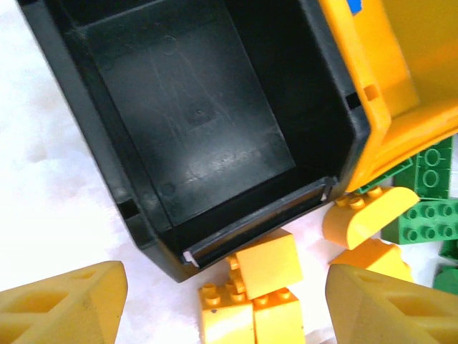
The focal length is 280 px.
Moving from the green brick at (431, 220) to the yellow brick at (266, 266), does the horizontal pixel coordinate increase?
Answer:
no
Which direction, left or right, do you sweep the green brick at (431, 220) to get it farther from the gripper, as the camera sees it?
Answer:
right
